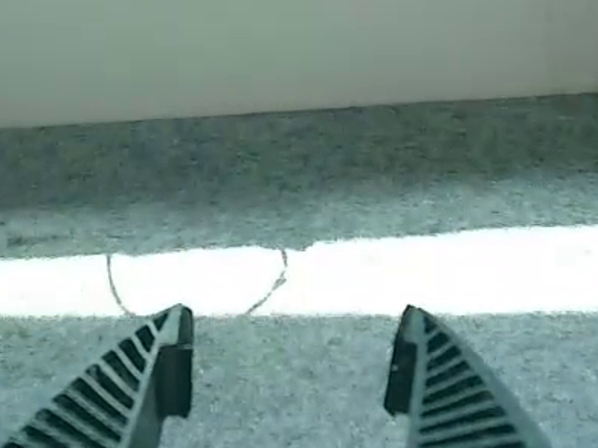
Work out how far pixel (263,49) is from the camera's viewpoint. 469 millimetres
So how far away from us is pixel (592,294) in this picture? 341 millimetres
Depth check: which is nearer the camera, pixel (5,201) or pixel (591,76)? pixel (5,201)
